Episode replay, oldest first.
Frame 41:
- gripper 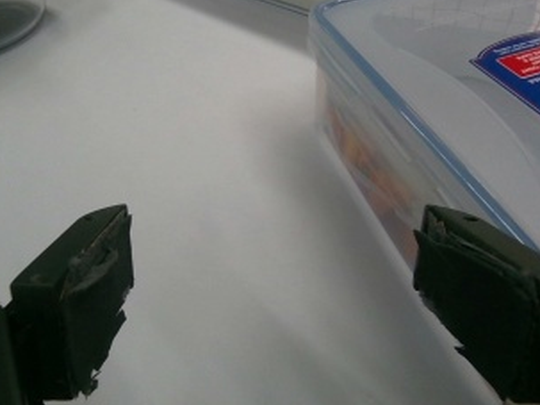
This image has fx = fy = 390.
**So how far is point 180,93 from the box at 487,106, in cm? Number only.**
19.2

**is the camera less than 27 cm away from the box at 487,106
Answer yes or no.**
yes

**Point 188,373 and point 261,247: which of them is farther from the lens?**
point 261,247

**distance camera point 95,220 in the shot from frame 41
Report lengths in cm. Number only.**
8.3

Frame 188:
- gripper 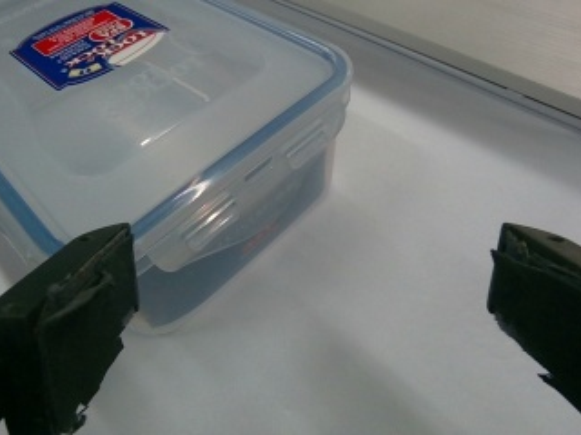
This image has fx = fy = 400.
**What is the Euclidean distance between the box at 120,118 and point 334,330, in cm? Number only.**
11.4

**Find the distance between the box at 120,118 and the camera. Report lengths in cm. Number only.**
13.9

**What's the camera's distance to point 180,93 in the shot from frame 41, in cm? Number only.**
26.7

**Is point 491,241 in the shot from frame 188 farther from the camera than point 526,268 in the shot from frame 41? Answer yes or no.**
yes

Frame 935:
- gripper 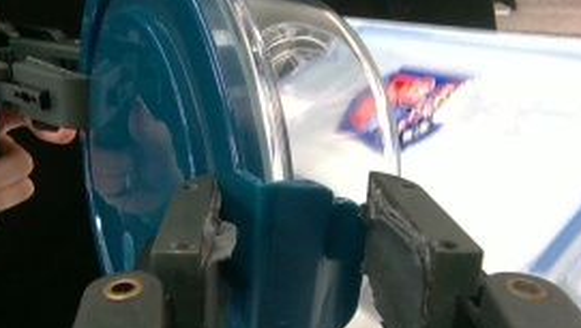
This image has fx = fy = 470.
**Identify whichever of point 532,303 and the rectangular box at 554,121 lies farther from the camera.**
rectangular box at 554,121

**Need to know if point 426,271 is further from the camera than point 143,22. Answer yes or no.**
no

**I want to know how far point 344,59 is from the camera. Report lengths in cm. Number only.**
16.9

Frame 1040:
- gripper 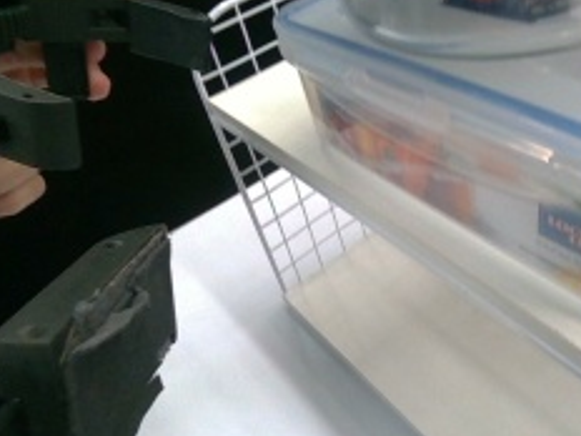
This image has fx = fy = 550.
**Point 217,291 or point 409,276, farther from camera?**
point 217,291

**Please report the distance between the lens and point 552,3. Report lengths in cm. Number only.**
17.3

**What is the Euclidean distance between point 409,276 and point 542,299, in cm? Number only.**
27.4

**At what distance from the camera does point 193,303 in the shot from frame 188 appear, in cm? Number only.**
16.6

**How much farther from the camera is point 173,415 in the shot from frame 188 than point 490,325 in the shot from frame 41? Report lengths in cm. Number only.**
6.7

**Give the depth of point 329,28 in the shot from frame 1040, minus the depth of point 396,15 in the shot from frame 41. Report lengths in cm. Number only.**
3.5

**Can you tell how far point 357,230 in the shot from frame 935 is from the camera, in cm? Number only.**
9.8

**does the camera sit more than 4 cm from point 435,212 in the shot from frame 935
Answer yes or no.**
yes

